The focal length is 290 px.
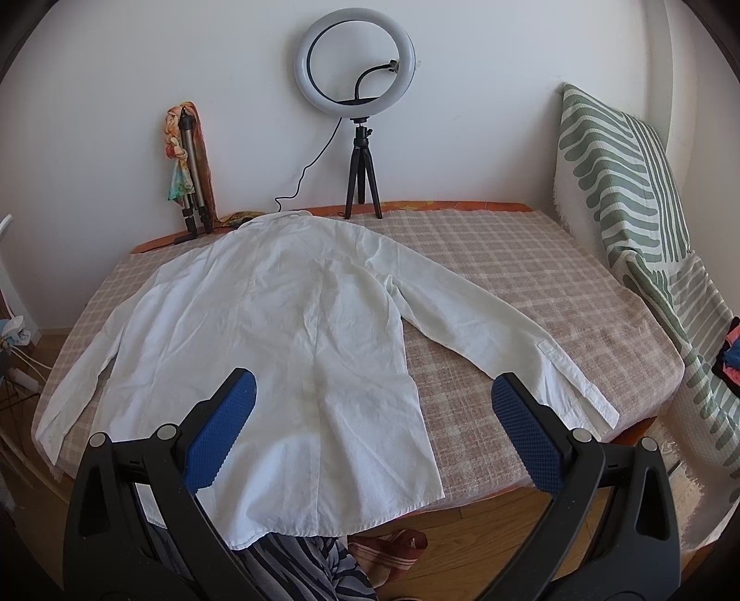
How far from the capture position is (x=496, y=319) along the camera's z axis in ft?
1.15

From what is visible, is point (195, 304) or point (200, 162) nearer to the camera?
point (195, 304)

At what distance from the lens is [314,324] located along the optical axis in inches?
13.34

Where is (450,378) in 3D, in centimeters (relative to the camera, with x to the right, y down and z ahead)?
(8.3, 8.9, 28.8)

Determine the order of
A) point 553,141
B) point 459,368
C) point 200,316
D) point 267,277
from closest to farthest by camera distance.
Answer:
point 459,368
point 200,316
point 267,277
point 553,141

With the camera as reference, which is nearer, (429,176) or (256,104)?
(256,104)

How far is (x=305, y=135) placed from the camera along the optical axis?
562mm

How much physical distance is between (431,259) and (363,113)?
32.5 cm

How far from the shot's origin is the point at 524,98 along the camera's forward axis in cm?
53.7

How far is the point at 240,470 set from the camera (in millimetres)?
194

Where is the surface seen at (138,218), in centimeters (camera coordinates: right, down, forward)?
(-65.2, -21.1, 58.1)

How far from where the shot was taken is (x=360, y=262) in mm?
439

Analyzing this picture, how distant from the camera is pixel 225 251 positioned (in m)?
0.48

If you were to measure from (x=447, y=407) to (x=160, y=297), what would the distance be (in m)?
0.45

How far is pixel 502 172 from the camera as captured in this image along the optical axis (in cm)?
67.4

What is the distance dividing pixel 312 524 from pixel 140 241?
84.4cm

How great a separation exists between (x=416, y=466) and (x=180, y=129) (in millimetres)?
719

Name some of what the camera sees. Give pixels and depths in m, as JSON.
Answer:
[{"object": "checked tablecloth", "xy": [532, 277], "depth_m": 0.426}, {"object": "white long-sleeved shirt", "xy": [287, 333], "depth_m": 0.331}]
